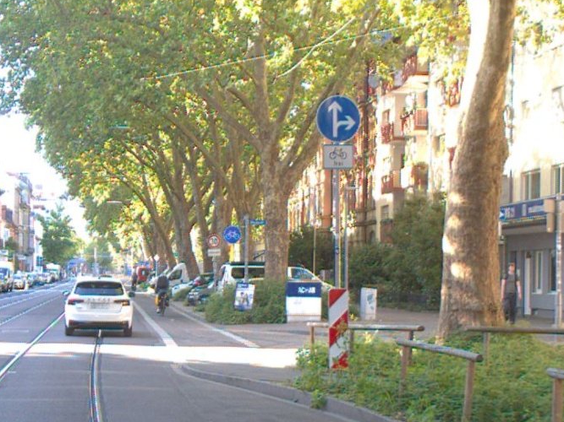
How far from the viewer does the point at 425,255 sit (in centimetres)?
5932

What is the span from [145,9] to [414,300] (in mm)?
20827

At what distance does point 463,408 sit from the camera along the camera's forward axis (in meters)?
14.4

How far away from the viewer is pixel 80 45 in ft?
155

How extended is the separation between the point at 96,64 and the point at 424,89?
2886cm

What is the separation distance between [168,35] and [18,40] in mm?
8183

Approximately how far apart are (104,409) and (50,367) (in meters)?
7.10

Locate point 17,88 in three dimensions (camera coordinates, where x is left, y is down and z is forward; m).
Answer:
(11.36, -5.07, 58.21)

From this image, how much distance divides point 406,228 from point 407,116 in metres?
10.3

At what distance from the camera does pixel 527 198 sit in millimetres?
50960

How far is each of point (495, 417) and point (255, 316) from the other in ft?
108

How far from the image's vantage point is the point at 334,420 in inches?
616

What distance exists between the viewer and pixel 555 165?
53435 millimetres

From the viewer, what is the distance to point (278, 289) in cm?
4780

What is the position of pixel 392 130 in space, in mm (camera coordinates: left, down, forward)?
(-6194, -4364, 79041)

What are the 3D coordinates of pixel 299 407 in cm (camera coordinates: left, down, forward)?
(-23, 238, 1744)

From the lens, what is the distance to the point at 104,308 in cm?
3326

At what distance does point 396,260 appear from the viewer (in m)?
66.0
